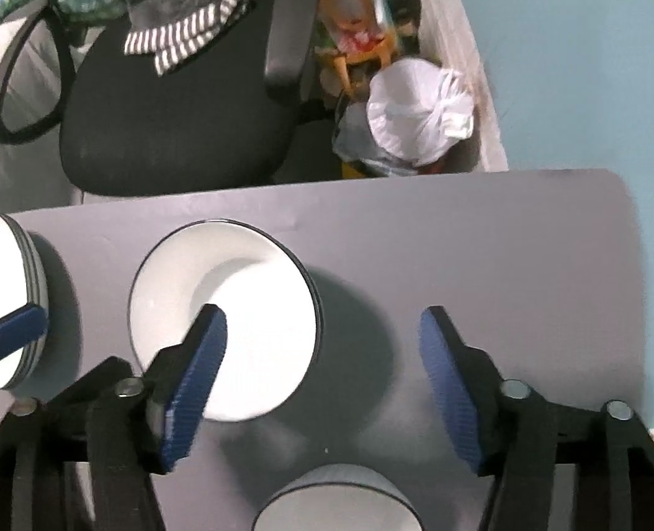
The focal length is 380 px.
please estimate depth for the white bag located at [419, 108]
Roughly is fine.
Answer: 590 millimeters
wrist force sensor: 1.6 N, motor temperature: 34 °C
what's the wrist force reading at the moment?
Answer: 1.6 N
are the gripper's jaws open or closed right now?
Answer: the gripper's jaws are open.
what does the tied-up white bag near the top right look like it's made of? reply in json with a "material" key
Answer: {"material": "plastic"}
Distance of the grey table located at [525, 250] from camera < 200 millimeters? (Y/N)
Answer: N
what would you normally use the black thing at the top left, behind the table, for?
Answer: it's a chair, so it's normally used for sitting on.
